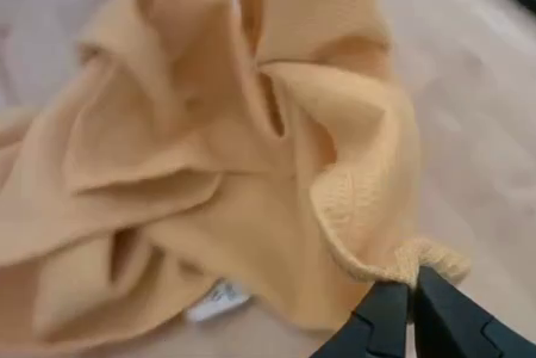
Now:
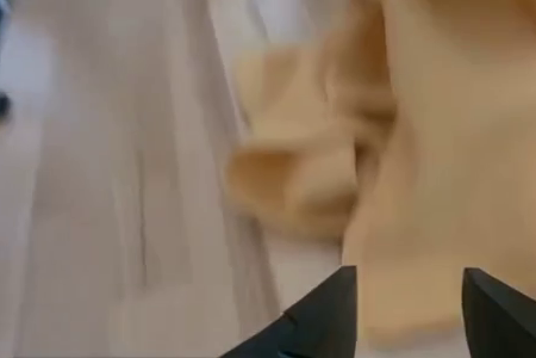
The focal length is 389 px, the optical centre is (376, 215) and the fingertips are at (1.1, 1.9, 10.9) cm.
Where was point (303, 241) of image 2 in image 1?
out of view
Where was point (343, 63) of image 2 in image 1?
[82, 147]
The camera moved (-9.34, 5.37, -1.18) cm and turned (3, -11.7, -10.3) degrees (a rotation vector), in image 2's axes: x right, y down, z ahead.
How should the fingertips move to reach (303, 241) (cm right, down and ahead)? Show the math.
Match in image 1: out of view, so can't triangulate
Depth: about 25.3 cm
Right of the camera = (x - centre x) * depth / focal length = (303 - 376) * 25.3 / 389 = -4.7 cm
Down from the camera = (y - centre y) * depth / focal length = (241 - 215) * 25.3 / 389 = 1.7 cm
From the fingertips = (right, down, depth) - fingertips = (-4.7, 1.7, 25.3) - (1.1, 1.9, 10.9) = (-5.8, -0.2, 14.4) cm
If I closed now, would that point be between the fingertips? no
